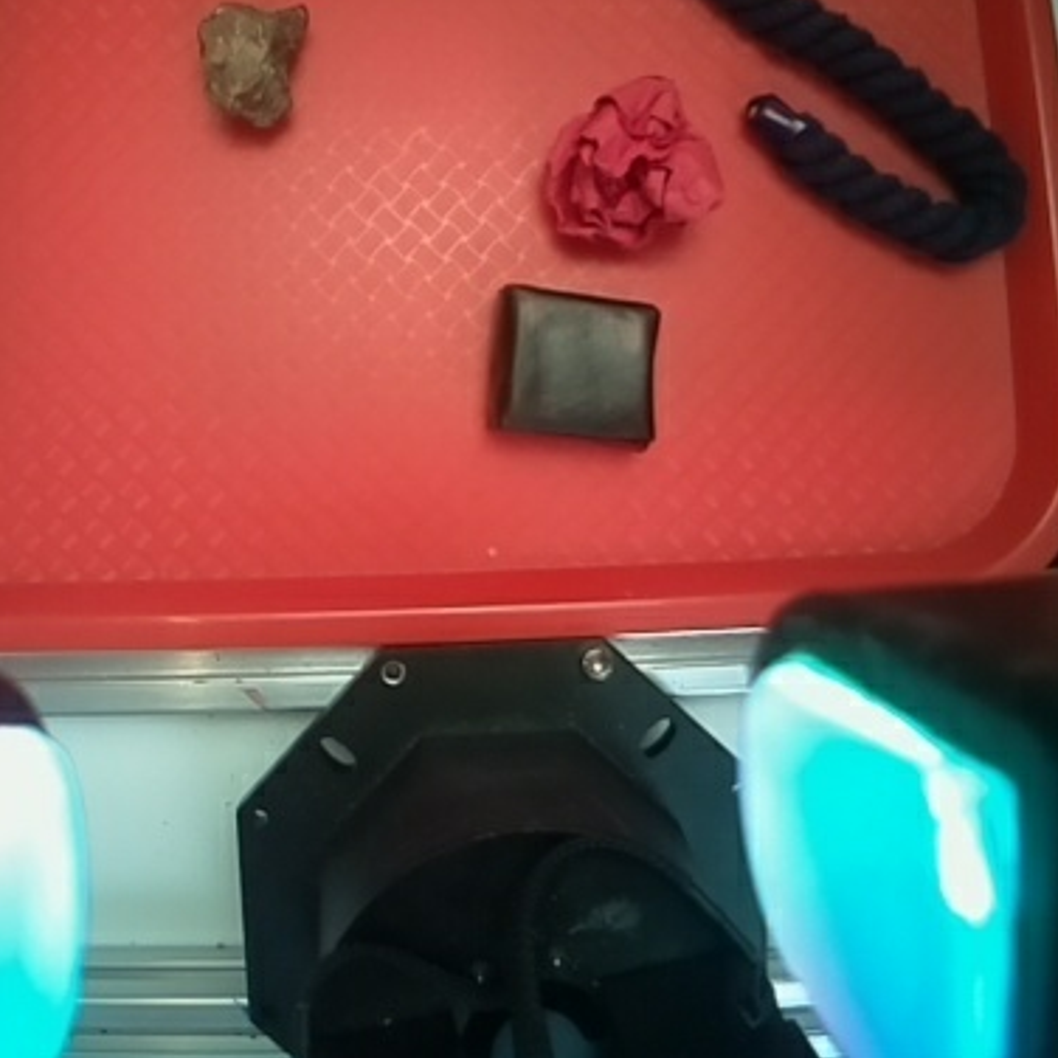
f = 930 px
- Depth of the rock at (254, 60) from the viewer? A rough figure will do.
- 26 centimetres
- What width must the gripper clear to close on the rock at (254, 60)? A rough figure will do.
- 3 centimetres
